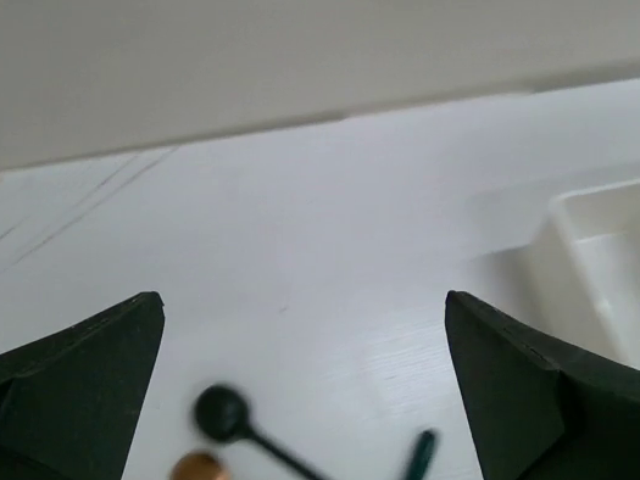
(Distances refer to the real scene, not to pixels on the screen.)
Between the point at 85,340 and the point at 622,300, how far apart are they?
1.542 ft

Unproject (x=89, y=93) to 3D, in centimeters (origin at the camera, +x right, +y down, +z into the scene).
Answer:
(-19.7, -12.5, 40.8)

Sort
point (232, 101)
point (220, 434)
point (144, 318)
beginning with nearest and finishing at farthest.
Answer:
point (144, 318) → point (220, 434) → point (232, 101)

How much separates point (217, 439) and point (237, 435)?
0.049 ft

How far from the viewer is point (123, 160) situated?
48.0 centimetres

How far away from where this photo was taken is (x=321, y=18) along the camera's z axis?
397 mm

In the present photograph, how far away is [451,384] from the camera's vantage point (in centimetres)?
40.2

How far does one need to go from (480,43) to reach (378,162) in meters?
0.152

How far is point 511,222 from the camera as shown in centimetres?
47.2

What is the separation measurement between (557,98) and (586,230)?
17.9 cm

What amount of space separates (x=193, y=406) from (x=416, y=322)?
20.3 centimetres

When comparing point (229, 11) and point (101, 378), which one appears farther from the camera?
point (229, 11)

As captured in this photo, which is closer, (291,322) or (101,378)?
(101,378)

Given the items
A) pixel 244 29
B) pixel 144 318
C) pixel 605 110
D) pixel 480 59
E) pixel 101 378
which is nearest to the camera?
pixel 101 378

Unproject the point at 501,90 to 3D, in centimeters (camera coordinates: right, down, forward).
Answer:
(20.6, -16.9, 54.2)

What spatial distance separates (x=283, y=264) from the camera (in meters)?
0.441

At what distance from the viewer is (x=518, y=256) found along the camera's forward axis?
45.7cm

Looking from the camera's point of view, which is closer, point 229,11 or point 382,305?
point 229,11

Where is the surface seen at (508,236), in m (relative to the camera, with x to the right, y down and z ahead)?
(0.185, -0.003, 0.465)

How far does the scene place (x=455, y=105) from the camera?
53.2cm

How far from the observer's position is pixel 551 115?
1.749ft

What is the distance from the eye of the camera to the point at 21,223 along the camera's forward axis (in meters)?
0.446

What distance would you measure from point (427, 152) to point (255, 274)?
221 mm
